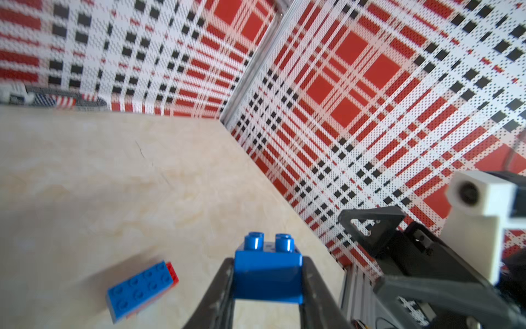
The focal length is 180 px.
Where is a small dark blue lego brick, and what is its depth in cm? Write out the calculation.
Location: (267, 263)
Opposite edges: (234, 265), (301, 269)
Size in pixels = sqrt((301 - 234)^2 + (269 - 265)^2) = 67 px
True size: about 3.1 cm
Depth = focal length * true size / size in pixels = 180 * 3.1 / 67 = 8.3 cm
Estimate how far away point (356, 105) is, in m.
0.58
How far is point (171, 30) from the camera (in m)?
0.46
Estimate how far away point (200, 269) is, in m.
0.34
